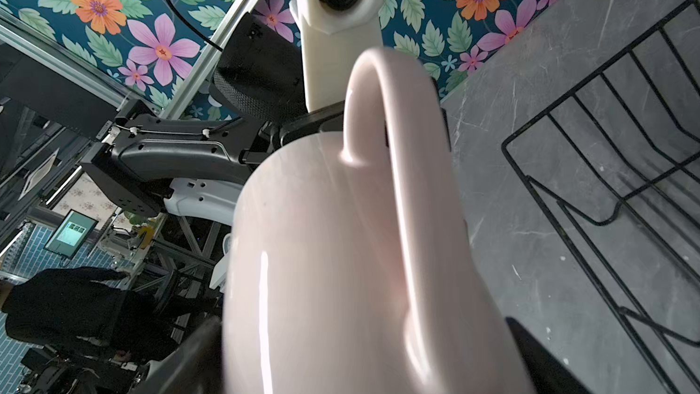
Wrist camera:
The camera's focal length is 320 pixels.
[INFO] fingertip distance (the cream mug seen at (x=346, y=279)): 38 mm.
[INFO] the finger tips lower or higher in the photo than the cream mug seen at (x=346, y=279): Lower.
